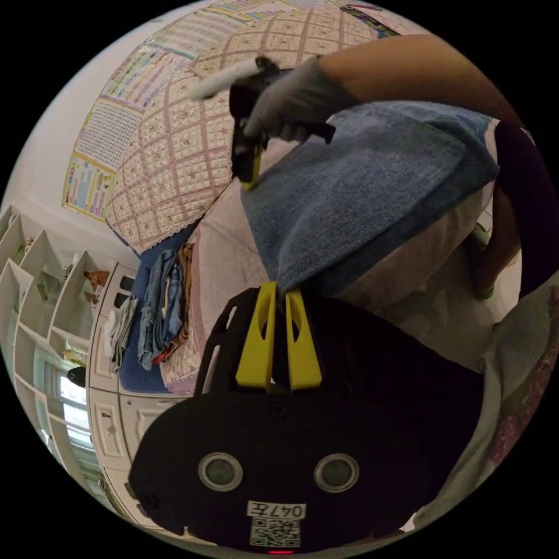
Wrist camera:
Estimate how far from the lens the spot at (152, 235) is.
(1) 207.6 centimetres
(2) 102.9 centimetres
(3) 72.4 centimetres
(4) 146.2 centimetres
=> (2)
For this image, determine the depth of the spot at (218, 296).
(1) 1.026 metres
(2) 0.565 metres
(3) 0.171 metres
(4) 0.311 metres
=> (2)
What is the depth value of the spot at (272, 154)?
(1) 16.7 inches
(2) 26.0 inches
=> (2)
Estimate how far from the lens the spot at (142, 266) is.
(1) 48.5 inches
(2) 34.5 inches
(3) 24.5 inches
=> (1)
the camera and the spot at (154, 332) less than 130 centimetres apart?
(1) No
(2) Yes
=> (2)
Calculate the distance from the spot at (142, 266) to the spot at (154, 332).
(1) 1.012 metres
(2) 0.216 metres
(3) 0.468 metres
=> (1)
